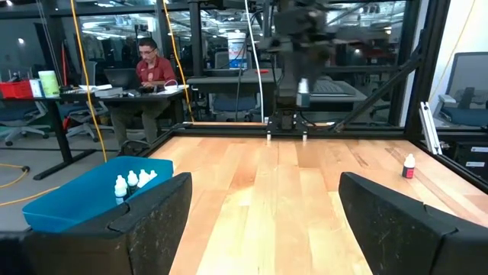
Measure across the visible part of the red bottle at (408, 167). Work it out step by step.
True span ≈ 5.2 cm
Edge pixels: (407, 178), (410, 153)
Span in the image = sqrt((410 - 407)^2 + (178 - 153)^2) = 25 px
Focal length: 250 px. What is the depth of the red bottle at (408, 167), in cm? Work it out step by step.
Distance from the camera = focal length * true span / span in the image = 250 * 5.2 / 25 = 52.0 cm
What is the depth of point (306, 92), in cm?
44.7
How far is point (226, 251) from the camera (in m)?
0.322
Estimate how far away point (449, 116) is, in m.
1.551
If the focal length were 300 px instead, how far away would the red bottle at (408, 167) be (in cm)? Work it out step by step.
Distance from the camera = focal length * true span / span in the image = 300 * 5.2 / 25 = 62.4 cm
